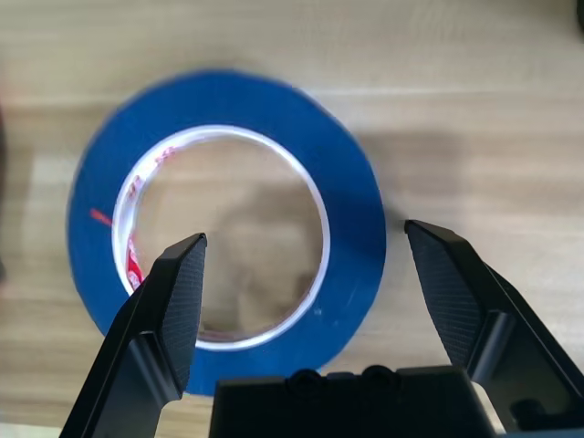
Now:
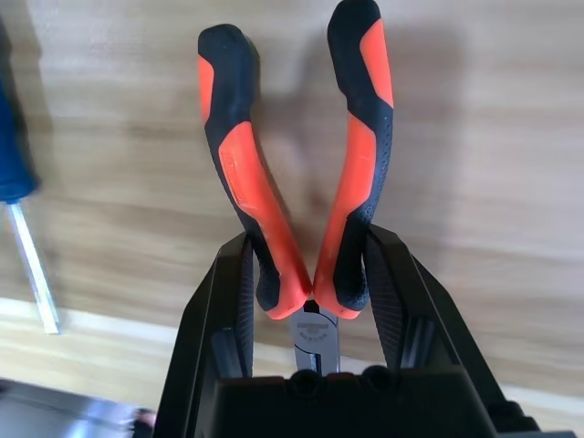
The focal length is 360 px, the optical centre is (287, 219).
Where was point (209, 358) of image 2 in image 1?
on the gripper
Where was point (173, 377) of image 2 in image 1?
on the gripper
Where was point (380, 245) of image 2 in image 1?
on the gripper
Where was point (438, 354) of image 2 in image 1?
on the gripper
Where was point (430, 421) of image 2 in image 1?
on the gripper
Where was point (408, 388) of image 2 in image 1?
on the gripper
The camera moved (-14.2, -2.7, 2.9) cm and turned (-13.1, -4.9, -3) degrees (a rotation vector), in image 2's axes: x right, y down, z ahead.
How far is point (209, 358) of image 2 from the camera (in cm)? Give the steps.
In image 1: it moves with the camera, so can't triangulate
Depth ≈ 7.6 cm
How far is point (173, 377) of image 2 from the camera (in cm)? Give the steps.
In image 1: it moves with the camera, so can't triangulate
Depth ≈ 7.1 cm
